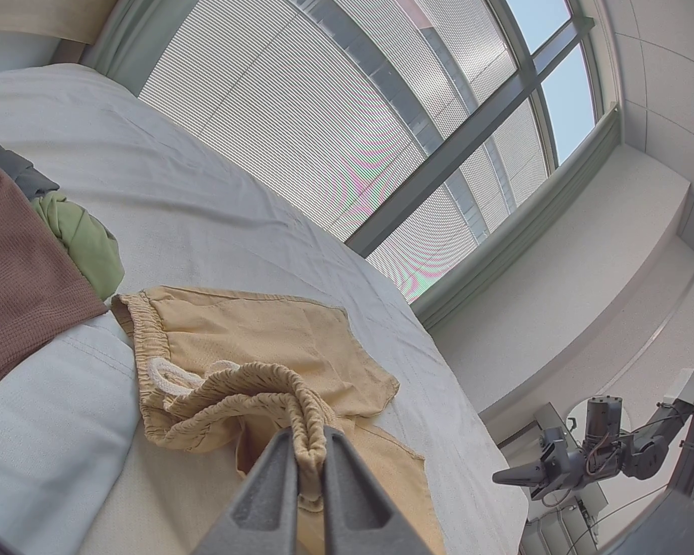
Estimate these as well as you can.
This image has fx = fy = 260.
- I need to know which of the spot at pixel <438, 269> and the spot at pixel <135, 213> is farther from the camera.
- The spot at pixel <438, 269>.
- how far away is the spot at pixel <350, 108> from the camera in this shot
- 109.2 cm.
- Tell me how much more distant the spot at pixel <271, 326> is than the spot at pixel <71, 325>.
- 22.1 cm.
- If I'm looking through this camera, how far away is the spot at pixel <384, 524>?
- 4.4 cm.
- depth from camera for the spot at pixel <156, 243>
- 29.3 cm.
